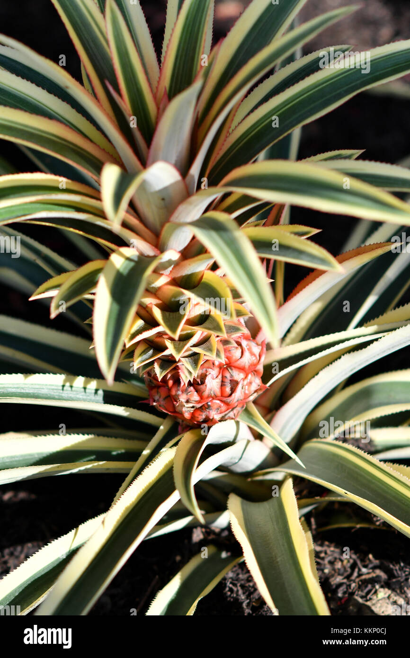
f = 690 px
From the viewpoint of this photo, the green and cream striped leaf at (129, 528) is 506 millimetres away.
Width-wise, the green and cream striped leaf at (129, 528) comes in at 31 millimetres.
